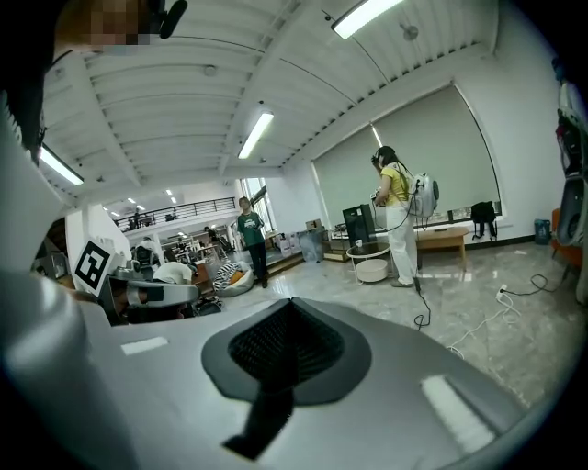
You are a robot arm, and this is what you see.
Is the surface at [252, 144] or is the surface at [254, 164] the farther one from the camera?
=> The surface at [254, 164].
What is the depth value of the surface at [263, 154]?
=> 328 centimeters.
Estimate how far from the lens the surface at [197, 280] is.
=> 266 centimeters.
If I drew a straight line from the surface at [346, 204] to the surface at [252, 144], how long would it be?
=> 236 centimeters.
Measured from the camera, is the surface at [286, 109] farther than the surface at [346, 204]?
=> No.
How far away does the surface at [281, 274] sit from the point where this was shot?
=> 298 centimeters.
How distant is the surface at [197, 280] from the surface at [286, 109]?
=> 382 centimeters.
